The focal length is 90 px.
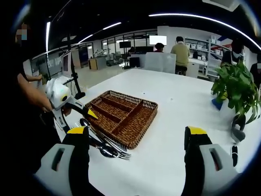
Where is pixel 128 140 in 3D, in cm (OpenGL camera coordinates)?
(-2.4, -19.0, -29.7)

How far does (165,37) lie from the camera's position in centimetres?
252.9

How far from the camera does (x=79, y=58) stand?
16.223ft

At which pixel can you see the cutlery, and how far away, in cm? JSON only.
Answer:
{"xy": [103, 146], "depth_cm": 27.1}

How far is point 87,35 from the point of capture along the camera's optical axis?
4.345m

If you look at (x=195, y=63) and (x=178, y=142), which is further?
(x=195, y=63)

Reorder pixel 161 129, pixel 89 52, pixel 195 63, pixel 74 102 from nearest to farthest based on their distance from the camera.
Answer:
pixel 74 102
pixel 161 129
pixel 195 63
pixel 89 52

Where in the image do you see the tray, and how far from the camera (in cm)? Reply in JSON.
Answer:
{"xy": [140, 107], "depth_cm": 45.9}

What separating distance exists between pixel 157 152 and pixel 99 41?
7.051 meters

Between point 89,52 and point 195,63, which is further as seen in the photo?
point 89,52

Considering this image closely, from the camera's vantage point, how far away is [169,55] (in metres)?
1.049

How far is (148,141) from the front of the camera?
0.294m

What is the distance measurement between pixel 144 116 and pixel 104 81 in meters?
0.657

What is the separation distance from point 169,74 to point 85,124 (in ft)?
3.531

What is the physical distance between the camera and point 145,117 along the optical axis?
1.349 ft

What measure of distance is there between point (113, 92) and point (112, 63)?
4.959 m

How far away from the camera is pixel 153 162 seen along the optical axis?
0.210m

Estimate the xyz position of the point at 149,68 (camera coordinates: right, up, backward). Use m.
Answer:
(0.222, 0.338, -1.230)

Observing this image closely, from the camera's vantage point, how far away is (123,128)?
0.348m
